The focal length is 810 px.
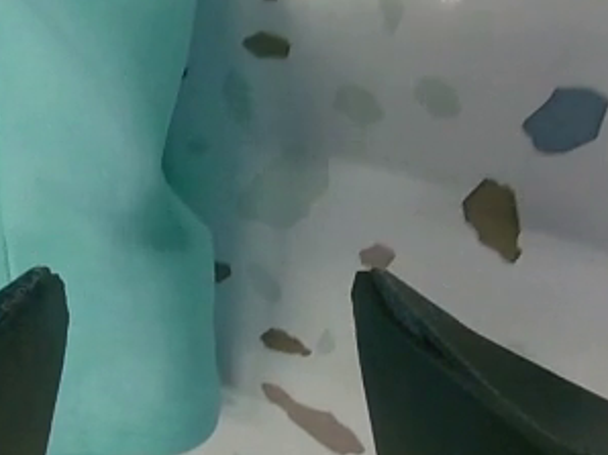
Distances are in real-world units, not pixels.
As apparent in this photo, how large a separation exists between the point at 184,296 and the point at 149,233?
0.019 metres

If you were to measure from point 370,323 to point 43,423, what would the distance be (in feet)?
0.185

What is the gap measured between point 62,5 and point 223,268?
0.082 meters

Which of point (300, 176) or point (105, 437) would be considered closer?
point (300, 176)

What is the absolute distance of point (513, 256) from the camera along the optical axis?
0.172 metres

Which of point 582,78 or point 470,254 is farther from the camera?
point 470,254

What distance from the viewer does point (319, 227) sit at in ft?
0.609

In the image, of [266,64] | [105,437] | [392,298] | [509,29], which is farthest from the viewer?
[105,437]

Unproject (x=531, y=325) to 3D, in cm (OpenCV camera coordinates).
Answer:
(4.8, 2.1, 17.9)

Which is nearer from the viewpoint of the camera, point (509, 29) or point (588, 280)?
point (509, 29)

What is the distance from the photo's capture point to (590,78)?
0.485ft

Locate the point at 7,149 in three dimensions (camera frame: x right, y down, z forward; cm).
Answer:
(-6.3, -1.6, 16.5)

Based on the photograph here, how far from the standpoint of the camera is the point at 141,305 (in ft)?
0.575

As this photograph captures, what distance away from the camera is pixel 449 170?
0.547 ft

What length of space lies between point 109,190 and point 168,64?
0.028 metres

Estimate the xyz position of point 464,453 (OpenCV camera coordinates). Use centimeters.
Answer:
(1.7, 2.4, 8.9)

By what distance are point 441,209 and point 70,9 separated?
0.085m

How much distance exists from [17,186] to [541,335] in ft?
0.385

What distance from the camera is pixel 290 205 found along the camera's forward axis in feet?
0.607

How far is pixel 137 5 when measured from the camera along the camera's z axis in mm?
145

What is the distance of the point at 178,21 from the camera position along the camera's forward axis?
5.97 inches

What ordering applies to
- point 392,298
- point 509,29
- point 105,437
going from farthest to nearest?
point 105,437 > point 509,29 > point 392,298

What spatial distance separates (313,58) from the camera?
16.4cm
